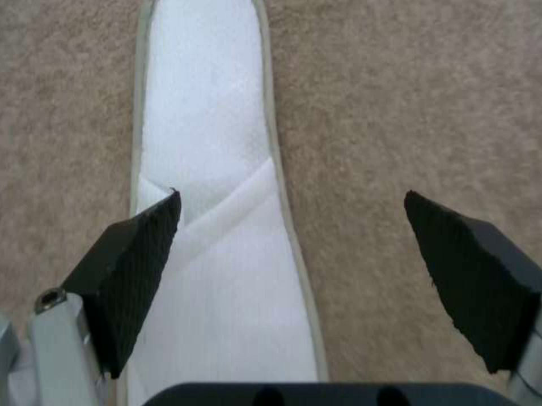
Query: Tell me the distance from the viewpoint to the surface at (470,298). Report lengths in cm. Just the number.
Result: 8.8
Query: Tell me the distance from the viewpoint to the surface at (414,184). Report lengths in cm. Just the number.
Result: 18.7
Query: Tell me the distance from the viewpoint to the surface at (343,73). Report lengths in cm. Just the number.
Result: 19.9
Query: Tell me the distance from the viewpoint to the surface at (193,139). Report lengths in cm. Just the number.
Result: 18.3
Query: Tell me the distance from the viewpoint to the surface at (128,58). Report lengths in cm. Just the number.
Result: 19.5
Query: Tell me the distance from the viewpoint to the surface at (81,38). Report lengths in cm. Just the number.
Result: 19.7
